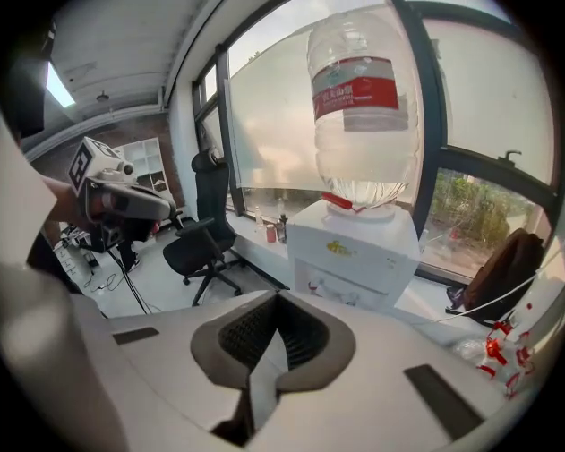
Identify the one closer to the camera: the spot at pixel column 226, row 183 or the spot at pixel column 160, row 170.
spot at pixel column 226, row 183
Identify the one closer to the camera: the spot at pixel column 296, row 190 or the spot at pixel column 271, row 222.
spot at pixel column 296, row 190
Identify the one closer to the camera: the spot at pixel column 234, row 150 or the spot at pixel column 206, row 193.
spot at pixel column 206, row 193
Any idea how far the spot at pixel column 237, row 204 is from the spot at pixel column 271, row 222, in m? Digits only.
0.62
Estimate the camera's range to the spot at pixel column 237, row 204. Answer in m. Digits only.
1.67
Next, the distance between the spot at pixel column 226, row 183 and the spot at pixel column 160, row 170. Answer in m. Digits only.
2.59
